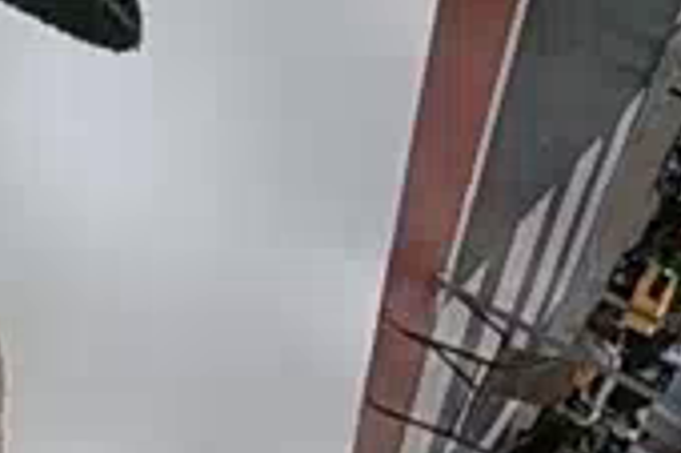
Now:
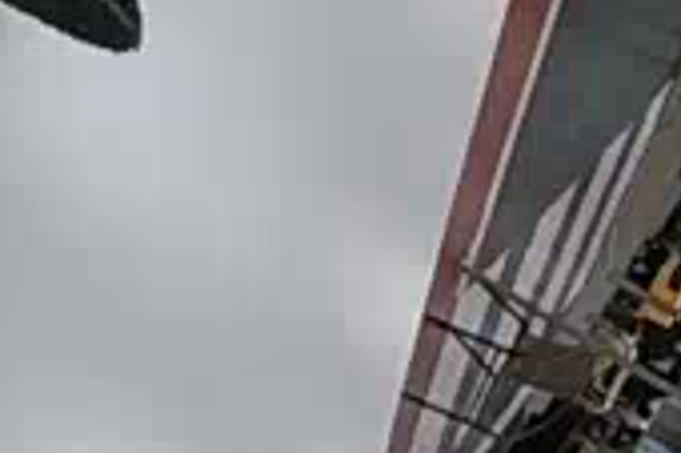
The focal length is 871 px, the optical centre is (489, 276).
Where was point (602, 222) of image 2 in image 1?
[580, 234]
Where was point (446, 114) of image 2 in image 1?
[386, 107]
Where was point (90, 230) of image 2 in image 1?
[28, 207]
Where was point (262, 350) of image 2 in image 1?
[213, 336]
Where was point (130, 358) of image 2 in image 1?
[77, 337]
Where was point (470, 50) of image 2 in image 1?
[404, 44]
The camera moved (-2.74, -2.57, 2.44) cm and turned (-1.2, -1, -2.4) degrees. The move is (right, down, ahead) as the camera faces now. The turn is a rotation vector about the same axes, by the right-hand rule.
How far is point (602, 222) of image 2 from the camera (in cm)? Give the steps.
Match in image 1: (580, 234)
Lens distortion: small
With the camera's turn undone = (580, 234) rotated by (1.2, 1, 2.4) degrees = (598, 220)
Shift in x = 598 − 602 = -4 px, too small to triangulate
Depth by eye ≈ 654.2 cm
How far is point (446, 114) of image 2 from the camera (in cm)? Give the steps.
Match in image 1: (386, 107)
Lens distortion: small
With the camera's turn undone = (386, 107) rotated by (1.2, 1, 2.4) degrees = (409, 84)
Shift in x = 409 − 446 = -37 px
Pixels from centre = 409 − 489 = -80 px
Depth = (focal length × move right − pixels from centre × move ahead) / shift = (871 × (-2.74) − (-80) × 2.44) / (-37) = (-2386.54 − (-195.2)) / (-37) = -2191.34 / (-37) = 59.2 cm
